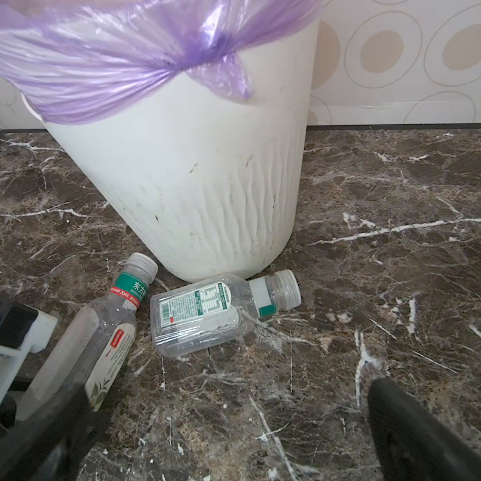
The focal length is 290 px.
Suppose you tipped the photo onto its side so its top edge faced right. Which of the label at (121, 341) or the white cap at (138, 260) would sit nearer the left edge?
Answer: the label
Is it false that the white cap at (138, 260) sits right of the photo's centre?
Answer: yes
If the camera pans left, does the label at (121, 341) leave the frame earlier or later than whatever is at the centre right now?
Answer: later
